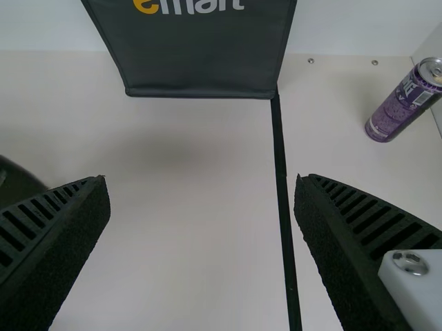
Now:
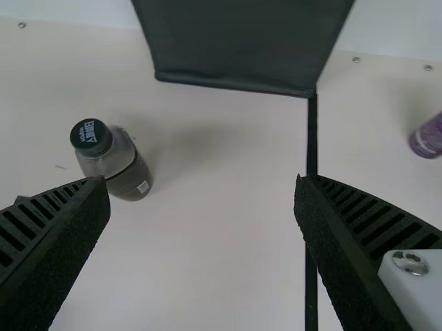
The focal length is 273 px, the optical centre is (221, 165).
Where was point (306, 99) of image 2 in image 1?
[268, 100]
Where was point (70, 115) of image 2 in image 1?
[45, 137]
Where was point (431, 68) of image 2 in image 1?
[377, 62]
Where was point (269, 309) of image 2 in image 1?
[254, 297]
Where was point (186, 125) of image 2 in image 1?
[159, 135]
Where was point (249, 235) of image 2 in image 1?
[228, 230]
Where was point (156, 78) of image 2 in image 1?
[127, 94]
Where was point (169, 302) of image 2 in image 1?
[158, 303]
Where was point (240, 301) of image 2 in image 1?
[226, 293]
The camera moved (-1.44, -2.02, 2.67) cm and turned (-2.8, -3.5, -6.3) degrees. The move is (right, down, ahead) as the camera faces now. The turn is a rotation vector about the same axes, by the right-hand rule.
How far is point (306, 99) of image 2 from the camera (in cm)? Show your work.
In image 1: (268, 100)
Lens distortion: small
Corrected for the turn = (268, 100) rotated by (2.8, 3.5, 6.3) degrees = (294, 91)
Disparity in x = 294 - 306 = -12 px
Pixels from centre = 294 - 221 = 73 px
Depth = (focal length · move right - pixels from centre · move ahead) / disparity = (273 · (-1.44) - 73 · 2.67) / (-12) = (-393.12 - 194.91) / (-12) = -588.03 / (-12) = 49.0 cm
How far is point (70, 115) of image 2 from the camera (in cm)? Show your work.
In image 1: (45, 137)
Lens distortion: small
Corrected for the turn = (45, 137) rotated by (2.8, 3.5, 6.3) degrees = (71, 107)
Disparity in y = 107 - 115 = -8 px, too small to triangulate
Estimated depth ≈ 47.5 cm
